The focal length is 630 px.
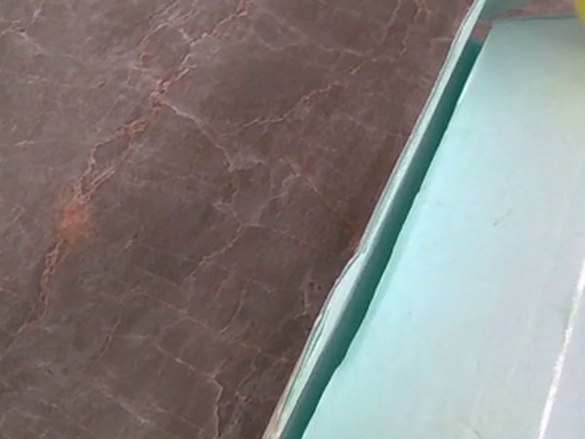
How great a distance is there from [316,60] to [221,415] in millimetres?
157

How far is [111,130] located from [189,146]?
3.0 cm

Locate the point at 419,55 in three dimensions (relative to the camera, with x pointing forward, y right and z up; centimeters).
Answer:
(29.3, 5.7, 7.4)

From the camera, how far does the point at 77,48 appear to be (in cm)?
24.6

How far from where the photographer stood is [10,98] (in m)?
0.23

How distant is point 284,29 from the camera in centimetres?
28.0

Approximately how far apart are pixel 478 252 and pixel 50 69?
179 mm

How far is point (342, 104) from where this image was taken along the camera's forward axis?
0.27 meters

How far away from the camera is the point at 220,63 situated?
261 mm

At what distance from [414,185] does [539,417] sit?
0.201ft

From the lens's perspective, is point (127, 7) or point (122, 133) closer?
point (122, 133)

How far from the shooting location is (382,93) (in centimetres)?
27.6

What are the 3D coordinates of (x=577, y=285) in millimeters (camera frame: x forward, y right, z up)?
(126, 56, -13)

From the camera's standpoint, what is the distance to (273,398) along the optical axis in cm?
20.0

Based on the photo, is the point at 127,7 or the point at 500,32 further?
the point at 127,7

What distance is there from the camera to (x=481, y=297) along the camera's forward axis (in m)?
0.13

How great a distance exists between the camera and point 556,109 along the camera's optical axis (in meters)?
0.16

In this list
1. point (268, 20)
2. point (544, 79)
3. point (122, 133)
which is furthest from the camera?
point (268, 20)

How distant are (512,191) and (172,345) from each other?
11.4cm

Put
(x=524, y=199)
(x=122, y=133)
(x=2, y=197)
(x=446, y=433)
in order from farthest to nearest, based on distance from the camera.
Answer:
(x=122, y=133) → (x=2, y=197) → (x=524, y=199) → (x=446, y=433)

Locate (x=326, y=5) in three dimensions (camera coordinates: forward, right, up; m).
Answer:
(0.294, 0.015, 0.097)

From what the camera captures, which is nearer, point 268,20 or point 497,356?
point 497,356

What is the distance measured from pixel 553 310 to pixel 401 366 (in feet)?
0.10
